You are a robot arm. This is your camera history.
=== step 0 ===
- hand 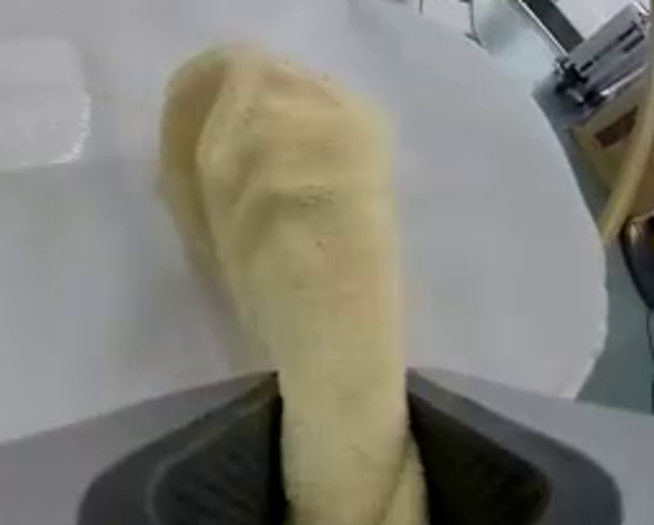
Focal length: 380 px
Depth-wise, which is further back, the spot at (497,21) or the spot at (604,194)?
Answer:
The spot at (497,21) is the more distant one.
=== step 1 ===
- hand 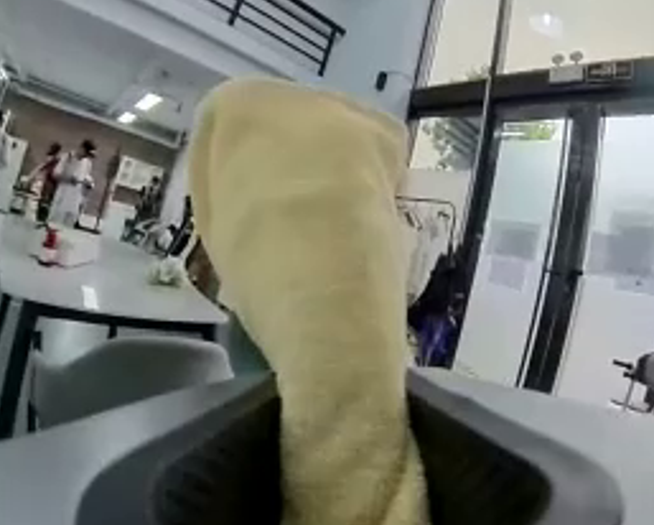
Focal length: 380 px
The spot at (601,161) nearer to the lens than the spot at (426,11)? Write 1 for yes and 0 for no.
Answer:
1
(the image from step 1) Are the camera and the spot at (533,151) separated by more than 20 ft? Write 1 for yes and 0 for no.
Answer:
0
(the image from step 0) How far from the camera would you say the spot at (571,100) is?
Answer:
About 5.4 ft.
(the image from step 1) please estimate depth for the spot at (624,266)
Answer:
Roughly 7.1 ft from the viewpoint.
